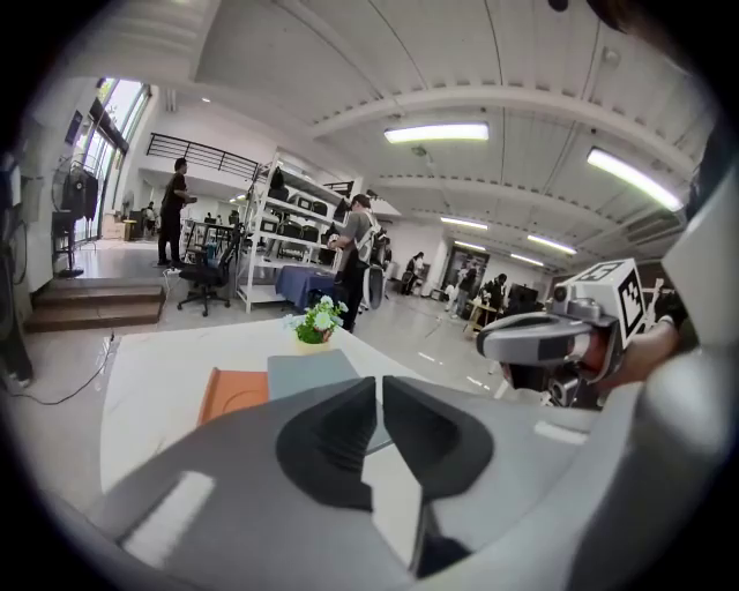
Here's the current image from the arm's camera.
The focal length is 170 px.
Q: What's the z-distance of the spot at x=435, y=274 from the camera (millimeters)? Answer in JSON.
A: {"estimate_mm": 5469}
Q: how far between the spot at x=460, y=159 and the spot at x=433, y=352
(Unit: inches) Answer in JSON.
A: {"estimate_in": 118.0}
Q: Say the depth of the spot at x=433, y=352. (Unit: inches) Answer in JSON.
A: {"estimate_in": 92.9}
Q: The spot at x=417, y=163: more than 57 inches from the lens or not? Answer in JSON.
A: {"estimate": true}
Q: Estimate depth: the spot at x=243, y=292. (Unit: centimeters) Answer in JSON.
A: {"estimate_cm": 217.2}
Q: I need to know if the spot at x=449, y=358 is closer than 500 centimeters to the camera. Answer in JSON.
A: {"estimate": true}
